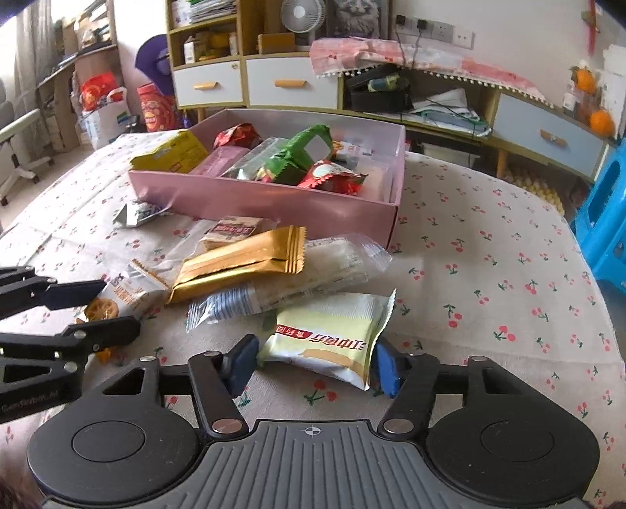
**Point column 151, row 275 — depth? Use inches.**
7.2 in

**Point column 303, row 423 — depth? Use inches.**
2.3 in

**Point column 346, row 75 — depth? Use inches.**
32.3 in

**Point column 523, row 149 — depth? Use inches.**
29.5 in

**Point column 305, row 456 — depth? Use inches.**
1.9 in

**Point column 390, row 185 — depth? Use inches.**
10.4 in

